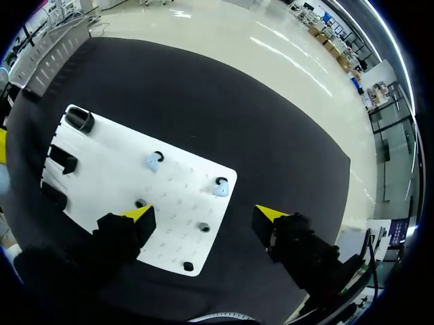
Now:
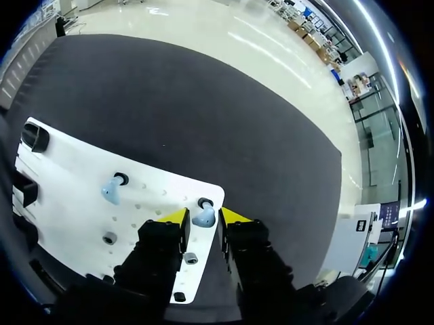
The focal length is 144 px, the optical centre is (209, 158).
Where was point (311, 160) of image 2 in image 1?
[317, 161]
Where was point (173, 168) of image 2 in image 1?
[199, 153]
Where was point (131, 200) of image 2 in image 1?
[165, 174]
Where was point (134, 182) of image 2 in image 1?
[168, 160]
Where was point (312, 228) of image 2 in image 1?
[315, 224]
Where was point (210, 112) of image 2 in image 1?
[231, 112]
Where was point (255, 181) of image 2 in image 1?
[263, 171]
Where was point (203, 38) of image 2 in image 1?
[227, 50]
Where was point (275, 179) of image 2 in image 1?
[281, 172]
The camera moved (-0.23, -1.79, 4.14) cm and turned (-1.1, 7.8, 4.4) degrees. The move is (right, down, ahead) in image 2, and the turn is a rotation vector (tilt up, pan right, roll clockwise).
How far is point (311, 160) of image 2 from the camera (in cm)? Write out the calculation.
Match in image 1: (317, 161)
Lens distortion: too large to triangulate
Depth by eye ≈ 20.5 cm
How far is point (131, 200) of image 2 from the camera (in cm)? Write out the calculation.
Match in image 1: (165, 174)
Lens distortion: too large to triangulate
Depth by eye ≈ 11.3 cm
